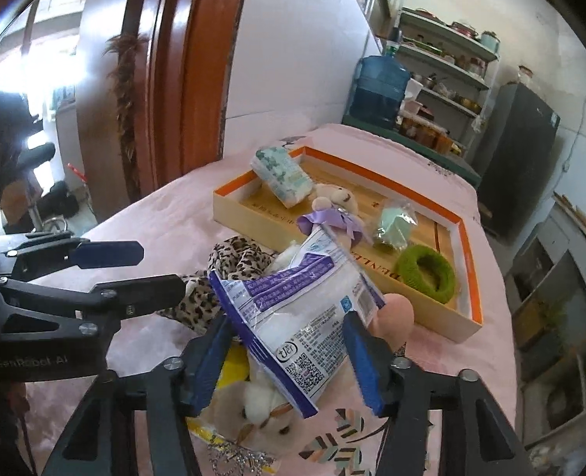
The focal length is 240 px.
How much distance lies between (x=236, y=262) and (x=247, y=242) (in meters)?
0.033

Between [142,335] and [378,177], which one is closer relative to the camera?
[142,335]

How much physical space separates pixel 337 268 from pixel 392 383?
0.079 m

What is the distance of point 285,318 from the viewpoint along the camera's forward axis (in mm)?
105

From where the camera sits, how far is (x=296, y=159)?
39.3 cm

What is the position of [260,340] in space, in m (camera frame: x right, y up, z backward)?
(-0.014, -0.043, -0.094)

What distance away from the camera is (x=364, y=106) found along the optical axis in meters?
1.127

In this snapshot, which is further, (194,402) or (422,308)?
(422,308)

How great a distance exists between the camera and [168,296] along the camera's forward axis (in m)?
0.114

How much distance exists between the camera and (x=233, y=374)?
0.401 feet

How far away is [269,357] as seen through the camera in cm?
9.1

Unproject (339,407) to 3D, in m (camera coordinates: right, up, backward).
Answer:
(0.032, -0.114, -0.131)

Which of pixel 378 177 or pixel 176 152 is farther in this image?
pixel 378 177

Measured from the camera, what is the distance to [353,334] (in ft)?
0.323

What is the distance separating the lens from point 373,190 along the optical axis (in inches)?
15.08

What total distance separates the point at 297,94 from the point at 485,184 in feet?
6.657

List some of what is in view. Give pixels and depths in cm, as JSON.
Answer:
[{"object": "mint packet", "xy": [394, 224], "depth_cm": 24.1}, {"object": "purple dress", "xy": [332, 217], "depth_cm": 23.7}, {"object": "yellow packet", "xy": [233, 368], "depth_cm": 12.5}, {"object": "orange-rimmed box", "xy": [463, 237], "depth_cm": 29.8}, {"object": "pink round toy", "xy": [394, 314], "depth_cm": 16.3}, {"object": "tissue pack", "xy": [282, 173], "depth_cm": 27.6}]

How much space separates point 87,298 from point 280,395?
0.306 ft
